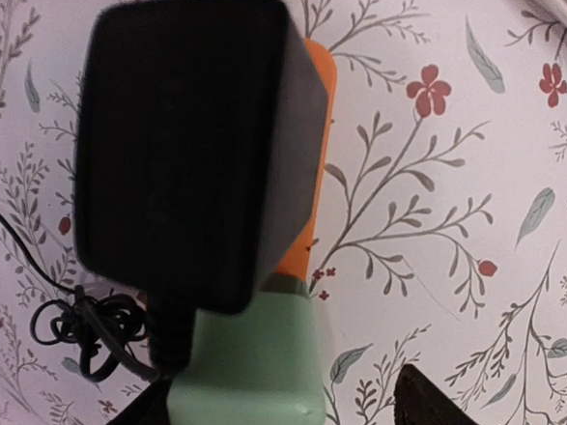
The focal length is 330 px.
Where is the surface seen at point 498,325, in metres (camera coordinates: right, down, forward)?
(0.104, 0.055, 0.130)

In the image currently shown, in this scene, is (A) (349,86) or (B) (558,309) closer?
(A) (349,86)

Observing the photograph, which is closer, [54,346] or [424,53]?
[424,53]

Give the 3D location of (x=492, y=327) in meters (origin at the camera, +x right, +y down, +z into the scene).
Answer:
(0.100, 0.056, 0.130)

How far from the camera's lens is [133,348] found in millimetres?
138

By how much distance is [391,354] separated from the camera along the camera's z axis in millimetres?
134

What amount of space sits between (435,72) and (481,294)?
3.77 inches

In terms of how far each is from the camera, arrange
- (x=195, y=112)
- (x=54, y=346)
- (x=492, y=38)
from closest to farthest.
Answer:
1. (x=195, y=112)
2. (x=492, y=38)
3. (x=54, y=346)

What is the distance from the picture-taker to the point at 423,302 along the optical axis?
0.416ft

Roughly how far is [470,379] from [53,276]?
0.711ft

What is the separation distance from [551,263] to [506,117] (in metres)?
0.076

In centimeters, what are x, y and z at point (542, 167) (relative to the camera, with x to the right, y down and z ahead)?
(11.0, -1.9, 11.0)

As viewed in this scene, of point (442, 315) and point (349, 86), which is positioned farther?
point (442, 315)

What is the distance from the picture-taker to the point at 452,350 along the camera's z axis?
0.438 feet

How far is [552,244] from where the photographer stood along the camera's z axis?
0.389 ft

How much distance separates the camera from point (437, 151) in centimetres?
11.1

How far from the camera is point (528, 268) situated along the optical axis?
12.2 centimetres

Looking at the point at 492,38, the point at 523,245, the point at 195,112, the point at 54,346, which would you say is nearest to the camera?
the point at 195,112

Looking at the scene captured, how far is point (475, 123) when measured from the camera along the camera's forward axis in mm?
107

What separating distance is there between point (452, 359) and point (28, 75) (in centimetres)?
23.6

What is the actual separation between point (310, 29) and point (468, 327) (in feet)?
0.468

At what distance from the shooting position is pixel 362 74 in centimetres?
10.5

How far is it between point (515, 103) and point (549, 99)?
20 millimetres
